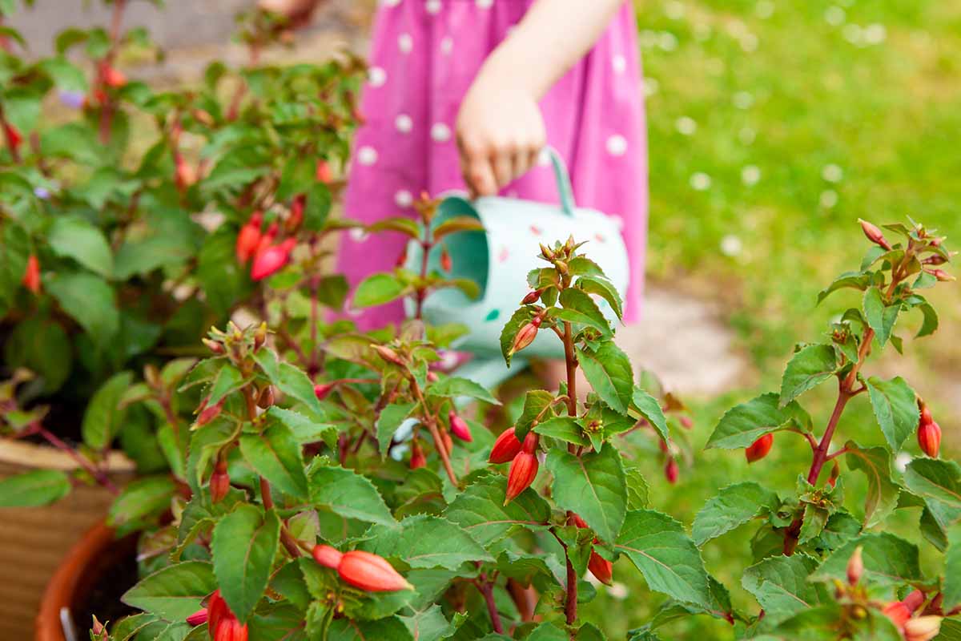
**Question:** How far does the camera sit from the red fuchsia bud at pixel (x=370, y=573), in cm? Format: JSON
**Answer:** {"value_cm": 71.5}

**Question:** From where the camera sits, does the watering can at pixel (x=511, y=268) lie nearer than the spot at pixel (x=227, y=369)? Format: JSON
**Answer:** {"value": false}

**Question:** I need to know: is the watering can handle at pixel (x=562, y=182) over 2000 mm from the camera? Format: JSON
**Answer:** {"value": false}

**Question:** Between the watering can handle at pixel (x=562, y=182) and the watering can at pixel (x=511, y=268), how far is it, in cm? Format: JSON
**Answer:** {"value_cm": 8.1}

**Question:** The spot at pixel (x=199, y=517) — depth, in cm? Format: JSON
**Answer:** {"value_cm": 82.4}

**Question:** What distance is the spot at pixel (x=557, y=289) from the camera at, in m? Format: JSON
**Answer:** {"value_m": 0.762}

